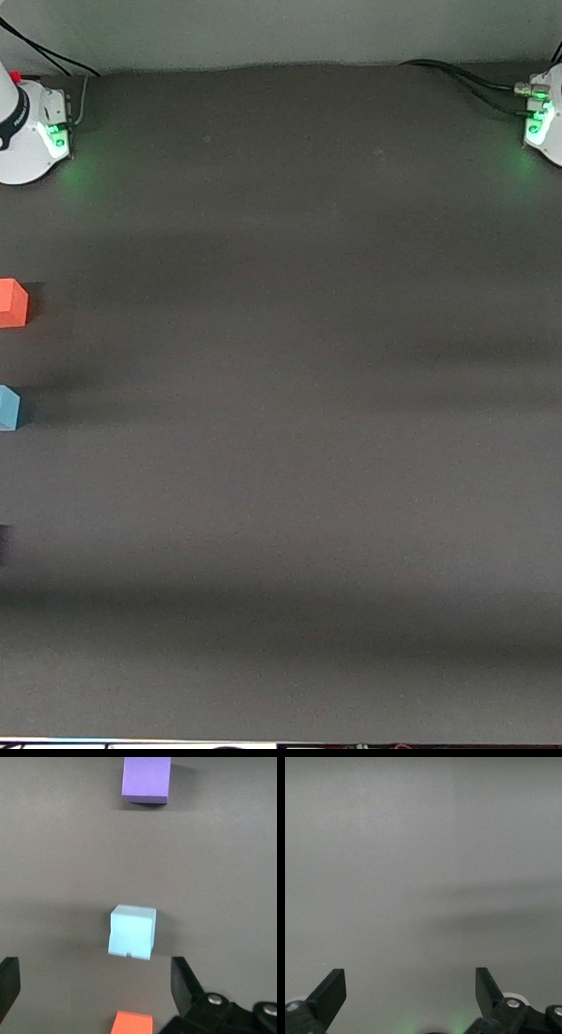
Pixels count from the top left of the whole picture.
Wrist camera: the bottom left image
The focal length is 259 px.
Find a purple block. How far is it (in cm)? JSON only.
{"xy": [146, 775], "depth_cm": 34.2}
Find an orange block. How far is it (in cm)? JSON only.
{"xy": [132, 1022], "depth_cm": 41.8}
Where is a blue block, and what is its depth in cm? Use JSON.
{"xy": [132, 932], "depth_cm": 36.4}
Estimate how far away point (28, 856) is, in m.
0.46
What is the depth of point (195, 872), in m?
0.39
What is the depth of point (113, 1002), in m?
0.45
